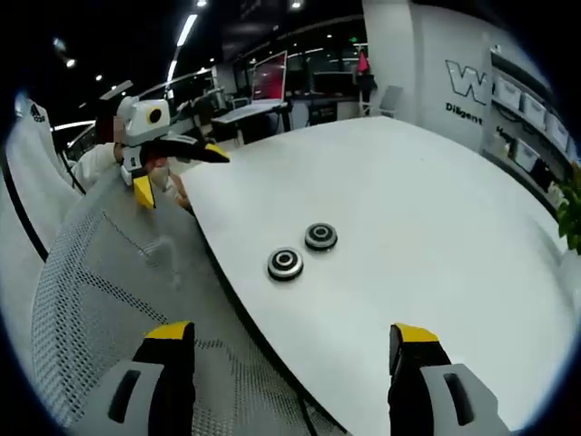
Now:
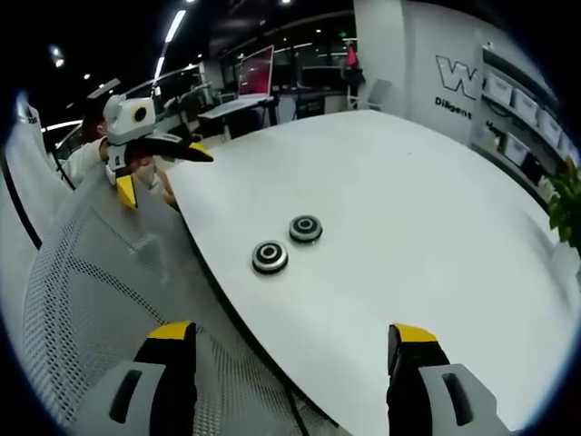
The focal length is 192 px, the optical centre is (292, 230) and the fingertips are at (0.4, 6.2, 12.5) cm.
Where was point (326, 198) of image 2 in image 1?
[340, 205]
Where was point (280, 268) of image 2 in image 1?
[295, 275]
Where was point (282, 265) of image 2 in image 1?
[297, 272]
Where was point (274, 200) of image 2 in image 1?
[289, 206]
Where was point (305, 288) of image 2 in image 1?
[319, 296]
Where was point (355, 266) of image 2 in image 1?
[369, 274]
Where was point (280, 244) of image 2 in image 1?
[295, 252]
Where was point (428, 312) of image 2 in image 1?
[436, 318]
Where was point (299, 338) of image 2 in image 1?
[311, 345]
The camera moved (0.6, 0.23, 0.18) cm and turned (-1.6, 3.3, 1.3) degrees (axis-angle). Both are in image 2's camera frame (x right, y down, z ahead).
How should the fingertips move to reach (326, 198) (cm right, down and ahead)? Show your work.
Match in image 1: (340, 205)
Lens distortion: small
With the camera's turn undone = (340, 205) rotated by (1.6, -3.3, -1.3) degrees = (328, 199)
Disparity in x = 328 - 326 = 2 px, too small to triangulate
Estimated depth ≈ 32.1 cm
Right of the camera ≈ 5.7 cm
Down from the camera ≈ -5.5 cm
From the fingertips = (right, down, depth) - fingertips = (5.7, -5.5, 32.1) - (0.4, 6.2, 12.5) = (5.3, -11.7, 19.6) cm
Between the fingers? no
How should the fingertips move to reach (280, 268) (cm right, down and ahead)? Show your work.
Match in image 1: (295, 275)
Lens distortion: small
With the camera's turn undone = (295, 275) rotated by (1.6, -3.3, -1.3) degrees = (285, 269)
Disparity in x = 285 - 280 = 5 px, too small to triangulate
Estimated depth ≈ 21.9 cm
Right of the camera = (x - centre x) * depth / focal length = (280 - 292) * 21.9 / 192 = -1.4 cm
Down from the camera = (y - centre y) * depth / focal length = (268 - 230) * 21.9 / 192 = 4.3 cm
From the fingertips = (right, down, depth) - fingertips = (-1.4, 4.3, 21.9) - (0.4, 6.2, 12.5) = (-1.8, -1.9, 9.4) cm
Between the fingers? no
